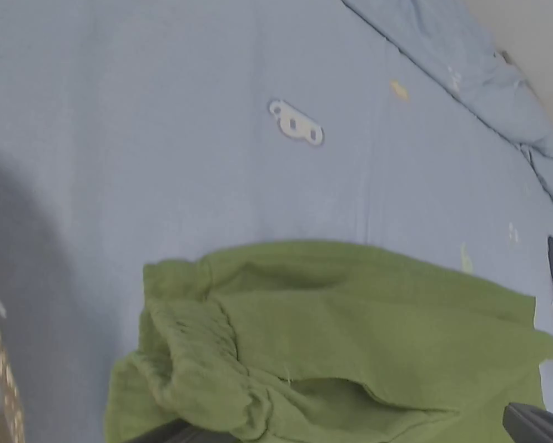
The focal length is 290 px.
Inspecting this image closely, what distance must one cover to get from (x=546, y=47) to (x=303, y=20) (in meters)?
1.593

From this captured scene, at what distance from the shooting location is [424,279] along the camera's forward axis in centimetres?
22.3

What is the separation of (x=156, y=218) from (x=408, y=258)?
19.2 cm

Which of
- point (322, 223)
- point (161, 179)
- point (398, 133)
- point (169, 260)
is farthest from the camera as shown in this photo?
point (398, 133)

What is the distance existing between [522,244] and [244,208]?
484mm

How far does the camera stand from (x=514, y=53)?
1.050 metres

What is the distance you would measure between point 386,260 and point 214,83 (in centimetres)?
19.1

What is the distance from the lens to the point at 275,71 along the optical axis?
250 millimetres

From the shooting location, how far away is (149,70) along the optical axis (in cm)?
19.9

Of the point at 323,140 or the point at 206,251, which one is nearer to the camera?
the point at 206,251

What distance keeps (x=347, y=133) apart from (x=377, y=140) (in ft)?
0.130

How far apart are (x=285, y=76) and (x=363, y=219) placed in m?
0.146

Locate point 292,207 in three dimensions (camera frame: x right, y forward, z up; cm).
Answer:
(1.1, 20.7, 1.0)

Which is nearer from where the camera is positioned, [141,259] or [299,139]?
[141,259]

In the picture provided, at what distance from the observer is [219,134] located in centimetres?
20.3

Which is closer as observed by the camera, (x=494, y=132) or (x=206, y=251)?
(x=206, y=251)

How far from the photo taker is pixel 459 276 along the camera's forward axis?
0.250m

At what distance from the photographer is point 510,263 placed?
33.3 centimetres

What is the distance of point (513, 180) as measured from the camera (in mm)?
454

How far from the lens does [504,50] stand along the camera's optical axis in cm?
107.0

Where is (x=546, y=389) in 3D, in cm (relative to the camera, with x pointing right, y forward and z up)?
(43.3, 28.0, -28.0)

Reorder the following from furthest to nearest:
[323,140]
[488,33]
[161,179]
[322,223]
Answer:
[488,33], [323,140], [322,223], [161,179]

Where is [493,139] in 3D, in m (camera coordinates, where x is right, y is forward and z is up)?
(0.425, 0.467, 0.187)
